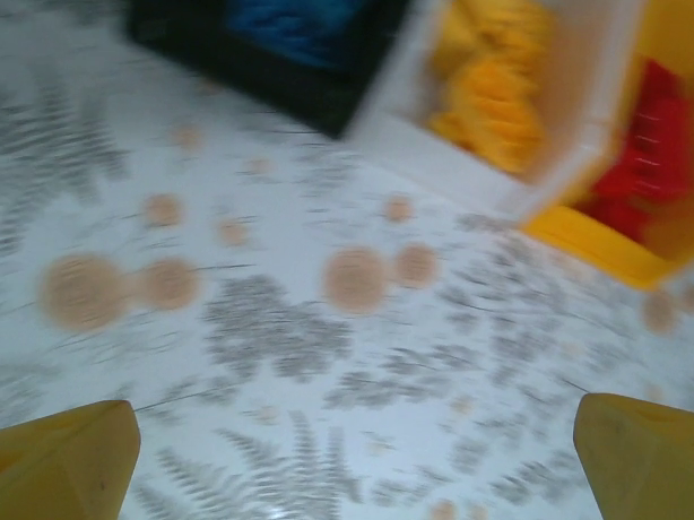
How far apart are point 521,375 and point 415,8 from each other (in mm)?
242

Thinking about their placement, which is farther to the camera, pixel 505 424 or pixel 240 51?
pixel 505 424

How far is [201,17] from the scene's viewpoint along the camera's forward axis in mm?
203

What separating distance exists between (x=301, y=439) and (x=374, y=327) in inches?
3.10

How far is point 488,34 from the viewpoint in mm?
274

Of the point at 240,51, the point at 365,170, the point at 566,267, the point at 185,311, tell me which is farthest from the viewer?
the point at 566,267

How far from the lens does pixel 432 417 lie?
0.935 feet

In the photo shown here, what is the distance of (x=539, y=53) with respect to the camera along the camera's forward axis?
0.950 feet

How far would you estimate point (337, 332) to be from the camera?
0.267 meters

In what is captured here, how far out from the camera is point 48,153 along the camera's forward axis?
22.1 centimetres

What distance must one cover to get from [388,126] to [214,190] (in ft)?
0.336

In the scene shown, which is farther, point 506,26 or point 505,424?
point 505,424

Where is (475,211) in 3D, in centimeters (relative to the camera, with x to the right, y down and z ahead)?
(8.0, -3.0, 27.4)

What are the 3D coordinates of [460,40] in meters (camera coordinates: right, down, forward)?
(0.068, -0.131, 0.260)

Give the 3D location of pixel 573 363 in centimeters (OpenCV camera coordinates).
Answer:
(16.7, 7.6, 32.3)

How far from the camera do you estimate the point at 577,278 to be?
0.327 m

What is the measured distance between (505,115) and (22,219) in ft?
0.872

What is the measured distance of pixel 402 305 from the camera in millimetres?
281

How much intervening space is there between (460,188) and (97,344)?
0.215m

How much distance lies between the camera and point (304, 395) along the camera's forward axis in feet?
0.850

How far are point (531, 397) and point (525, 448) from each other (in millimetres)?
35

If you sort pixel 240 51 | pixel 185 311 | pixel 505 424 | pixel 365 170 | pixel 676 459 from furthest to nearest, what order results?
1. pixel 505 424
2. pixel 365 170
3. pixel 185 311
4. pixel 240 51
5. pixel 676 459

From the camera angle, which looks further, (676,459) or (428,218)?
(428,218)
